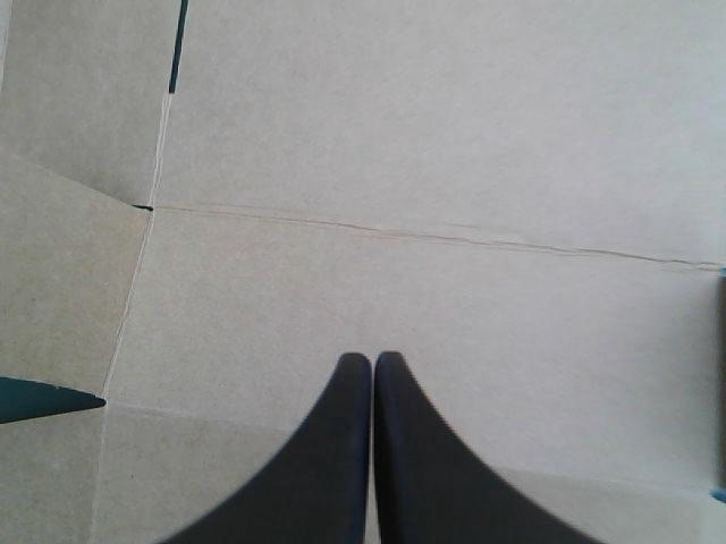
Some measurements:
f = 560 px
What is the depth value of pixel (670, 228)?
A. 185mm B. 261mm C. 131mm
B
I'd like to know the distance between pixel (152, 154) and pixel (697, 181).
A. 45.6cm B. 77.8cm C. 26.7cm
C
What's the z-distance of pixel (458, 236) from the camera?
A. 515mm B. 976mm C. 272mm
C
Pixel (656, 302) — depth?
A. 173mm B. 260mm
B
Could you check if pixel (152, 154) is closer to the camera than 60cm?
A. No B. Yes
B
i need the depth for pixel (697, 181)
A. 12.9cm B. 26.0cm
B
